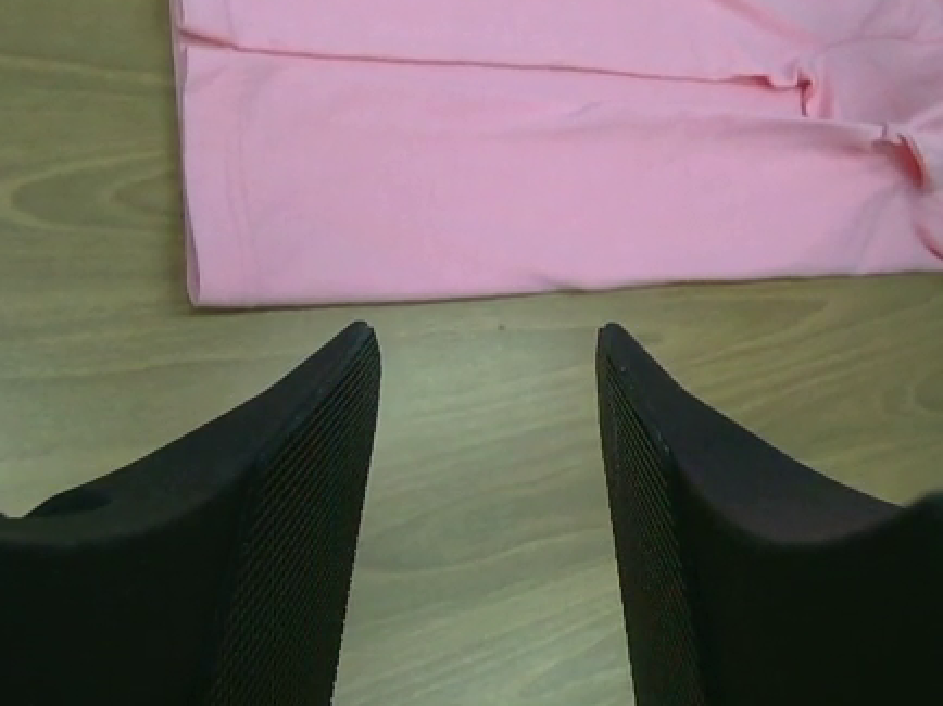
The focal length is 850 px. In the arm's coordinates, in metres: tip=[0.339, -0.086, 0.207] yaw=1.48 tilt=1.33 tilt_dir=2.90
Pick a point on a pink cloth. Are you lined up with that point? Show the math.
Pink cloth: at (457, 87)
Where the gripper would land if lowered straight down: (226, 463)
Error right in the picture ≈ 0.086 m
Error up in the picture ≈ 0.182 m
Picture right, in the arm's axes = (cos(yaw), sin(yaw)) = (cos(1.48), sin(1.48)) = (0.091, 0.996)
Picture up, in the arm's axes = (-sin(yaw), cos(yaw)) = (-0.996, 0.091)
Move = error right · picture right + error up · picture up = 0.086 · (0.091, 0.996) + 0.182 · (-0.996, 0.091) = (-0.173, 0.102) m
Goal = tip + move = (0.339, -0.086) + (-0.173, 0.102) = (0.166, 0.016) m
Distance to move = √((-0.173)² + 0.102²) = 0.201 m
Lined up (within 0.02 m)? 0.201 ≥ 0.02, so no
